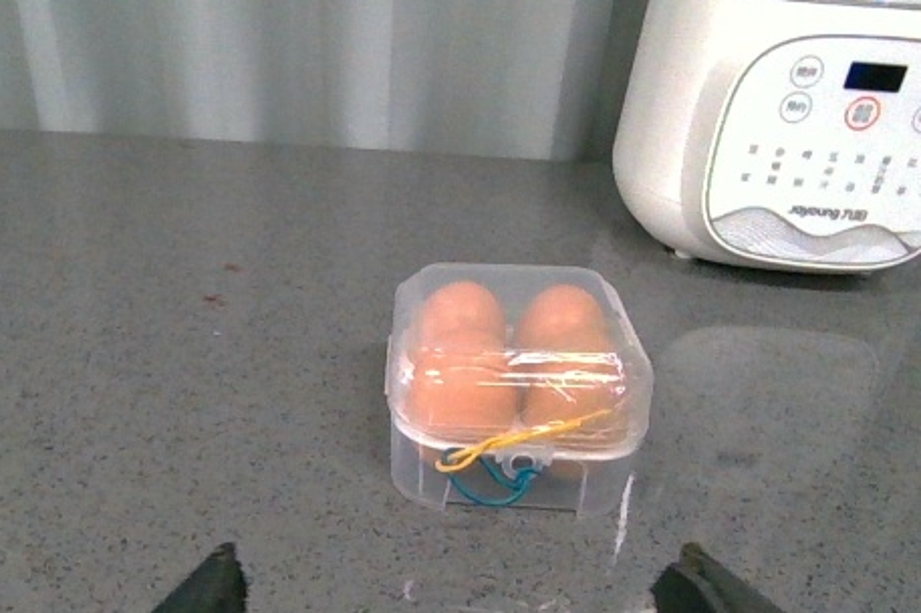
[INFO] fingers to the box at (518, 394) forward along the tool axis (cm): 18.1
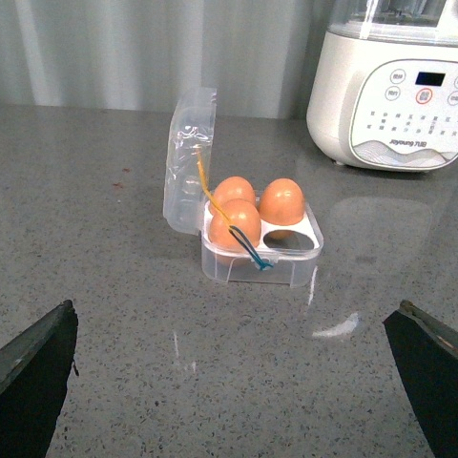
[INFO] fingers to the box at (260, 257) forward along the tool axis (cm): 16.7
